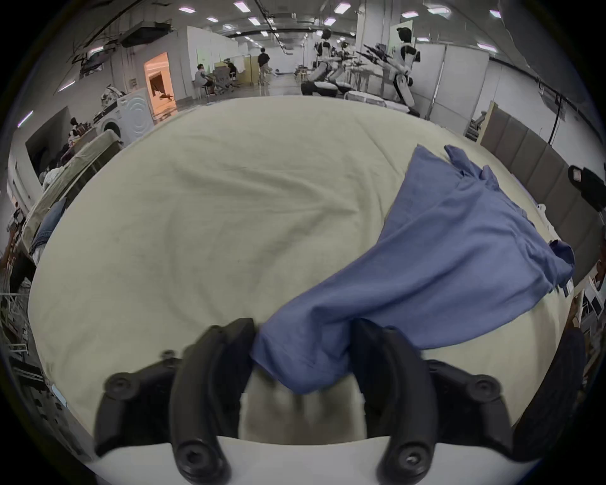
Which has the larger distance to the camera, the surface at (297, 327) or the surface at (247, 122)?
surface at (247, 122)

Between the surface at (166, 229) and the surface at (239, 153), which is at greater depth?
surface at (239, 153)

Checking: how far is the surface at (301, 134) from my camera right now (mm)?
297

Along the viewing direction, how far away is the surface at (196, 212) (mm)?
168

